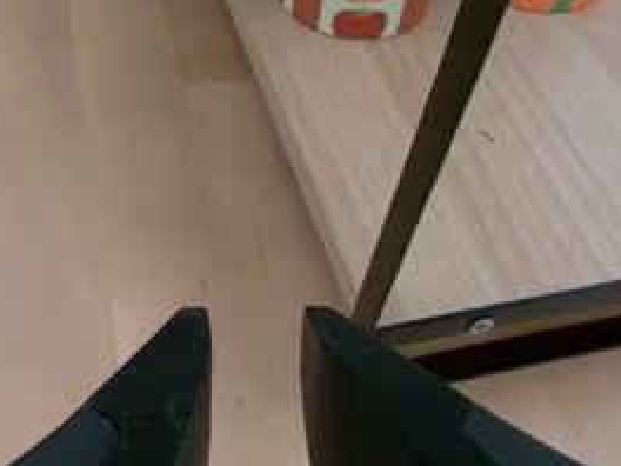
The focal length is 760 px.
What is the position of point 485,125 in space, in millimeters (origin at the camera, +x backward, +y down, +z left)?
(-279, -38, -59)

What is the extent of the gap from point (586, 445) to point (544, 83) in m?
0.127

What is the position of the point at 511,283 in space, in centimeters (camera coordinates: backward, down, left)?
(-23.9, 1.5, -5.8)

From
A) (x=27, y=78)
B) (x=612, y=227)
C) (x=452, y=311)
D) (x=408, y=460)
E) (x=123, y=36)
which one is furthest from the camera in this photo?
(x=123, y=36)

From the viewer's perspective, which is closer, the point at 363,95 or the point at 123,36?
the point at 363,95

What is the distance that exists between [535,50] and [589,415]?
0.135 m

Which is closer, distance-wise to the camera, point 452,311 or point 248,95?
point 452,311

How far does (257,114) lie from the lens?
33.2cm

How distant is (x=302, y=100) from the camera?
277 millimetres

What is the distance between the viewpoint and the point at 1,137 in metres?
0.304

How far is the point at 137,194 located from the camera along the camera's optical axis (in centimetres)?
29.7

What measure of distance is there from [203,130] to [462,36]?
0.197 meters

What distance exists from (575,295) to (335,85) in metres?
0.107

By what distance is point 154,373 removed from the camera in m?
0.081

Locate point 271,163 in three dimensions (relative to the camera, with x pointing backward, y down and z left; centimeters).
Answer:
(-31.6, -2.9, 1.7)

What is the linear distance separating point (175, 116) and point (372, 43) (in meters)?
0.089

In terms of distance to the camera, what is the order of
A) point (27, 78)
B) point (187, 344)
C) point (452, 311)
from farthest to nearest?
point (27, 78) → point (452, 311) → point (187, 344)

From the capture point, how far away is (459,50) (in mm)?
141

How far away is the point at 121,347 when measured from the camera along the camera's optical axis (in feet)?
0.839

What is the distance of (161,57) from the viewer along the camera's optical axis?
0.347m

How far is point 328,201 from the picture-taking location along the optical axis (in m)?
0.250

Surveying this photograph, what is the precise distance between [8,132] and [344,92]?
14.2cm

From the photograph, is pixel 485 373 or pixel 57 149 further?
pixel 57 149
